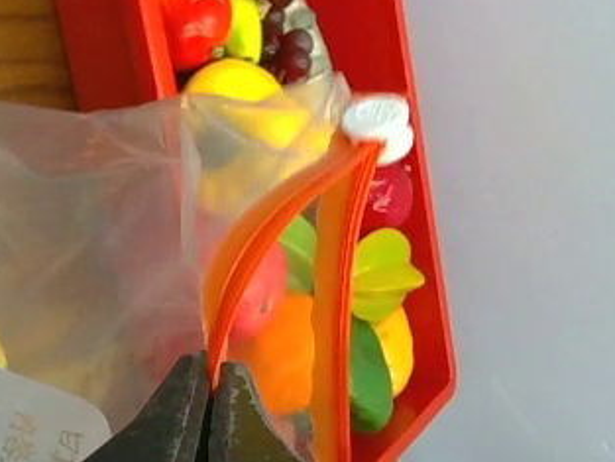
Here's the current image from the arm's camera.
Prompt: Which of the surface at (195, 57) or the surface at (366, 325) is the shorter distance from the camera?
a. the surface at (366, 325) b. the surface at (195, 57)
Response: b.

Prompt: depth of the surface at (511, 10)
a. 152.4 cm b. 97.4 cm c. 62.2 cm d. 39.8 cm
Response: c.

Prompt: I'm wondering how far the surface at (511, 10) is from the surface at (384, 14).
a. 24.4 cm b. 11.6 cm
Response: b.

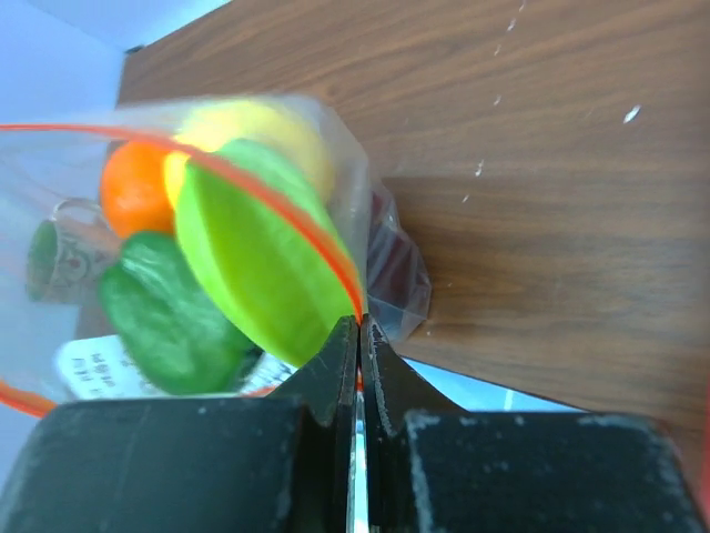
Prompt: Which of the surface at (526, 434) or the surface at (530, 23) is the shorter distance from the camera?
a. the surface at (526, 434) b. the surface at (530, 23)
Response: a.

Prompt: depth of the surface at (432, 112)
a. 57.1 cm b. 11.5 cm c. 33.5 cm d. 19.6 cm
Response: c.

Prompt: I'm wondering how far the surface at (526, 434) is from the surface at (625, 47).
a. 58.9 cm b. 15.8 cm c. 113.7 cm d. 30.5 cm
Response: d.

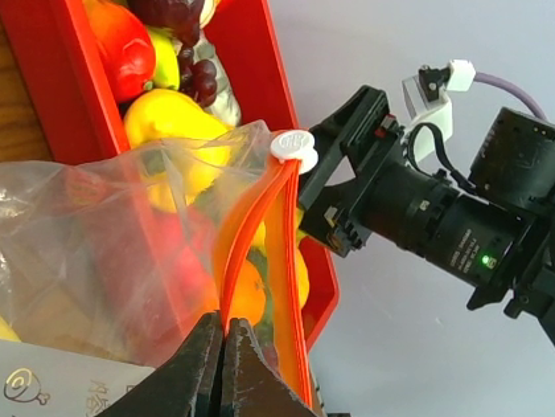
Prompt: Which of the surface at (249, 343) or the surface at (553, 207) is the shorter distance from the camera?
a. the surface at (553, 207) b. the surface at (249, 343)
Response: b.

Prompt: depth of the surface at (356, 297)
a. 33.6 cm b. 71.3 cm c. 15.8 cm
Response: b.

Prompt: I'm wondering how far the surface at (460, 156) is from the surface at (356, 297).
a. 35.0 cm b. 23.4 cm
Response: b.

